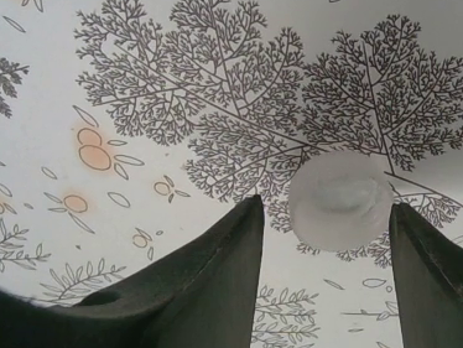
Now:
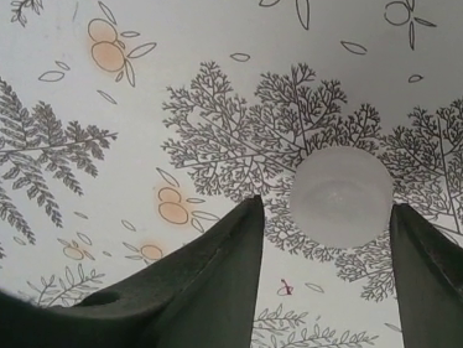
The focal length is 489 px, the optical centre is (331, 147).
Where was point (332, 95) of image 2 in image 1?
[251, 19]
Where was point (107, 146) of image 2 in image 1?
[18, 82]
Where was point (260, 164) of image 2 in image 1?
[181, 99]
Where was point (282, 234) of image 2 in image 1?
[210, 180]
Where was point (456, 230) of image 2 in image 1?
[390, 172]
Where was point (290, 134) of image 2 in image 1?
[210, 64]
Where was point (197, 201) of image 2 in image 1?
[119, 143]
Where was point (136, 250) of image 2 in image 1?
[59, 201]
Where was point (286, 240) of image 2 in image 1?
[215, 187]
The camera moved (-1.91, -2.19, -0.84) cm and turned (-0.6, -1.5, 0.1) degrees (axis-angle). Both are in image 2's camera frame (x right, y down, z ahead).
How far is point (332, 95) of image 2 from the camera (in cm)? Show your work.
Same point in image 1: (251, 19)
Lens distortion: small
Corrected for the turn = (251, 19) rotated by (0.6, 1.5, -0.1) degrees = (264, 14)
Disparity in y = 14 - 95 = -81 px
Pixels from centre = 14 - 147 = -133 px
Depth = (focal length · move down - pixels from centre · move ahead) / disparity = (489 · (-2.19) - (-133) · (-0.84)) / (-81) = (-1070.91 - 111.72) / (-81) = -1182.63 / (-81) = 14.6 cm
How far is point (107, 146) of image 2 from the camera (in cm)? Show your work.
Same point in image 1: (18, 82)
Lens distortion: small
Corrected for the turn = (18, 82) rotated by (0.6, 1.5, -0.1) degrees = (35, 78)
Disparity in x = 35 - 107 = -72 px
Pixels from centre = 35 - 331 = -296 px
Depth = (focal length · move right - pixels from centre · move ahead) / disparity = (489 · (-1.91) - (-296) · (-0.84)) / (-72) = (-933.99 - 248.64) / (-72) = -1182.63 / (-72) = 16.4 cm
